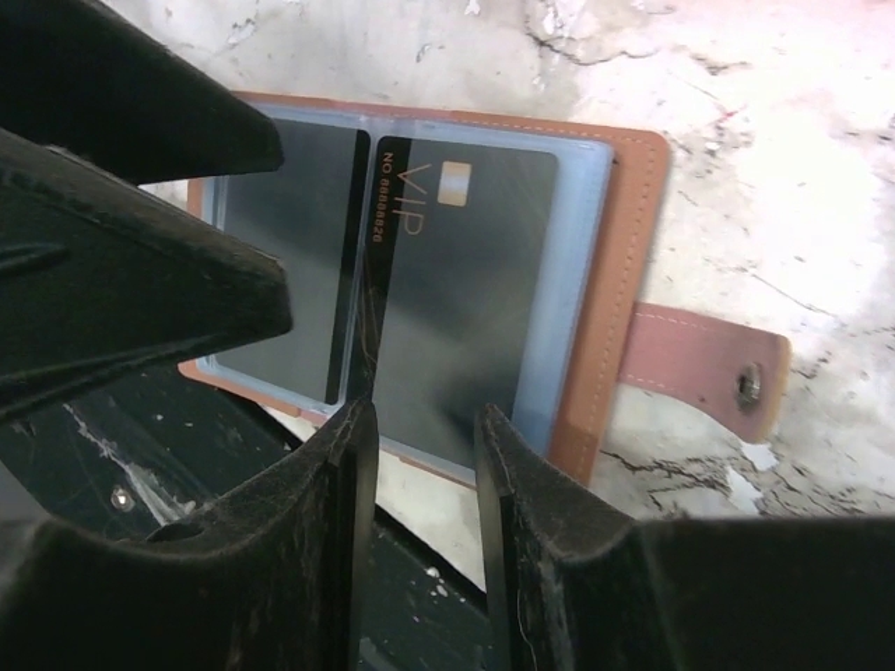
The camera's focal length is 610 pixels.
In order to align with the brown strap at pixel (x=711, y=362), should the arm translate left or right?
right
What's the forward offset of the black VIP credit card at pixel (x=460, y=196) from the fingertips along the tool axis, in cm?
5.1
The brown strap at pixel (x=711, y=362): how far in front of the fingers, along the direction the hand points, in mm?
6
